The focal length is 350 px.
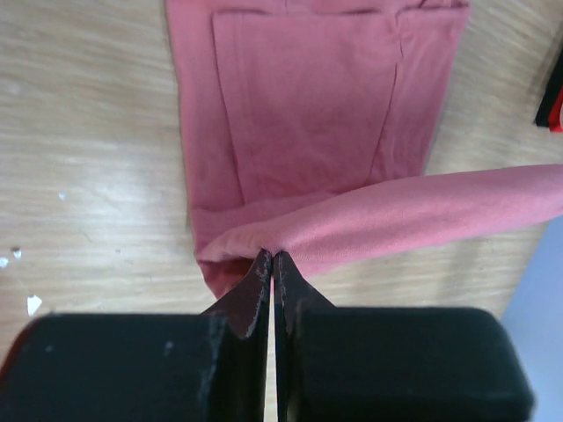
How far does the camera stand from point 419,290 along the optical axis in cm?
49.8

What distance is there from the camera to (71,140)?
0.756 feet

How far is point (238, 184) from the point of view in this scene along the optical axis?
298 millimetres

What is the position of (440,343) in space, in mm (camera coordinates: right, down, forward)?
(15, 12, 32)

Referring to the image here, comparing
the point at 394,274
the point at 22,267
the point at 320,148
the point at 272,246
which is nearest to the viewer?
the point at 272,246

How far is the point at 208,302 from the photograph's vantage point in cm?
33.3

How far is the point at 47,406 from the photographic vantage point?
2.8cm

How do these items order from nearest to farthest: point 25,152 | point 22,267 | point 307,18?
1. point 25,152
2. point 22,267
3. point 307,18

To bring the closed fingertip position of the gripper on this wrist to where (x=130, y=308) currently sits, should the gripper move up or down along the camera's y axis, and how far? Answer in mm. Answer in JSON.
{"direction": "down", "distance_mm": 64}

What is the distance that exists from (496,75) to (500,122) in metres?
0.07

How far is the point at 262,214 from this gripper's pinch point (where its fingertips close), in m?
0.16

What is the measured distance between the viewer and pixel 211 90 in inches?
10.25

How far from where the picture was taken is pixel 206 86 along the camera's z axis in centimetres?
25.8

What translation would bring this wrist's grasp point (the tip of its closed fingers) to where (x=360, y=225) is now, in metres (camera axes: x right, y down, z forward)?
(0.043, -0.012, 0.029)

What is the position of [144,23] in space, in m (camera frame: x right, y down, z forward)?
(-0.090, -0.125, 0.224)

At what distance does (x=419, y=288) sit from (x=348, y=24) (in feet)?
1.21

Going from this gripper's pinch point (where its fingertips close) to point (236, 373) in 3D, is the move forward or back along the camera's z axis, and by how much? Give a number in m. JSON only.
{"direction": "back", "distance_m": 0.103}

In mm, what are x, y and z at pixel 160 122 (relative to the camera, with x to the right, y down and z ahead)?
(-89, -66, 252)

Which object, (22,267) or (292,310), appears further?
(22,267)

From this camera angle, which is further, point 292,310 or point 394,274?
point 394,274

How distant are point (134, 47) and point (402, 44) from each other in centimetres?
23.7

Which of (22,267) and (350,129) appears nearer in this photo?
(22,267)

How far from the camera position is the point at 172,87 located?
0.811 ft

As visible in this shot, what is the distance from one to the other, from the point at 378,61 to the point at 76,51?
24.5 cm

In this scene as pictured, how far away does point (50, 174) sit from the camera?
23.2 cm

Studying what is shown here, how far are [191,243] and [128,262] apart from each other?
0.171 ft

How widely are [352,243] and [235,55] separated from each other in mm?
171
